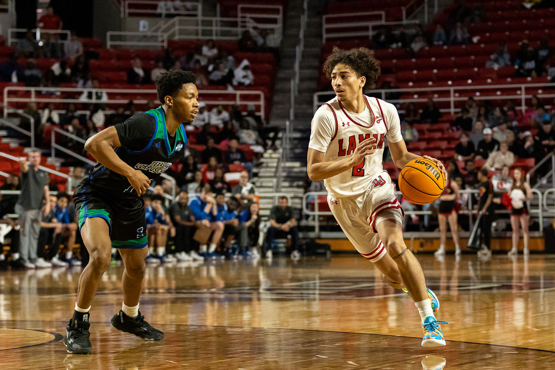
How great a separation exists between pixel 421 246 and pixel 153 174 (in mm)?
11735

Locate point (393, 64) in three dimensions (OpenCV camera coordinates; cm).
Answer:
(330, -342, 2062)

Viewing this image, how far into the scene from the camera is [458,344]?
4484 millimetres

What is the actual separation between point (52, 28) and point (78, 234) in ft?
35.2

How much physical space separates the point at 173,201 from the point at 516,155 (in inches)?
305

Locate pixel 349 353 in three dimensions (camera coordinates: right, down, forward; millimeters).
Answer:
(424, 990, 4277)

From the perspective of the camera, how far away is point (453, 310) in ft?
20.1

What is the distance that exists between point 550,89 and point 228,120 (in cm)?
833

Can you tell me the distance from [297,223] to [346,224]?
36.5 feet

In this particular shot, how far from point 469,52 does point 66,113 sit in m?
11.2

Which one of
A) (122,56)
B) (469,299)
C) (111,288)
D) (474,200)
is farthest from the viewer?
(122,56)

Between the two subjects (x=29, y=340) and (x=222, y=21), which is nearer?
(x=29, y=340)

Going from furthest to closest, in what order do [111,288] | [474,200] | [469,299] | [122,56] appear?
[122,56] → [474,200] → [111,288] → [469,299]

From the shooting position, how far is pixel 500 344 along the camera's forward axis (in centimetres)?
445

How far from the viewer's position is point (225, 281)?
9.61 metres

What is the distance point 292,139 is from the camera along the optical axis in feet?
64.1

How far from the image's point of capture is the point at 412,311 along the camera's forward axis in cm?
617

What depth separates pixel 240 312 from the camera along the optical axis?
248 inches

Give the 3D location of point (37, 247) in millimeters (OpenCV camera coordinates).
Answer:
(-4395, 1149, 13312)

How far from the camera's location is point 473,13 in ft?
71.3

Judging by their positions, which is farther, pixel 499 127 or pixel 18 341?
pixel 499 127

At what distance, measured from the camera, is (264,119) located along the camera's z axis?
68.0ft

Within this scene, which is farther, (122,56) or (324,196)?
(122,56)
